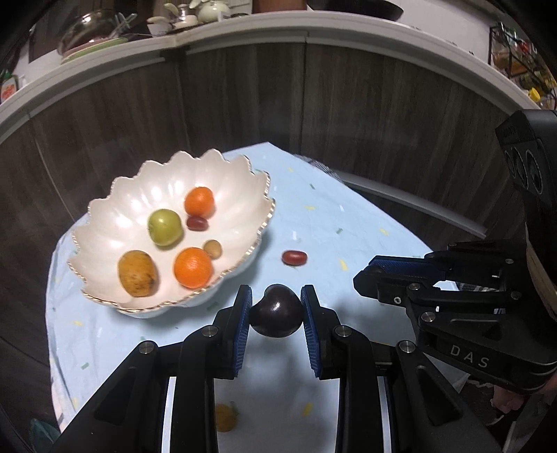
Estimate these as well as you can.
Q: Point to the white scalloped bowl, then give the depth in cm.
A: x=132, y=194, 29 cm
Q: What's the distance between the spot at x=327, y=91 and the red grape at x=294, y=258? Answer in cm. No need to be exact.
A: 37 cm
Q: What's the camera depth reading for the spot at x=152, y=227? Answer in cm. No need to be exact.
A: 24 cm
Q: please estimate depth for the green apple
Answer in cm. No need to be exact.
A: 24 cm
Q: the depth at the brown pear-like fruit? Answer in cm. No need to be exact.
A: 19 cm
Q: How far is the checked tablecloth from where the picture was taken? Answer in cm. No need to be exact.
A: This image doesn't seem to have a checked tablecloth in it.
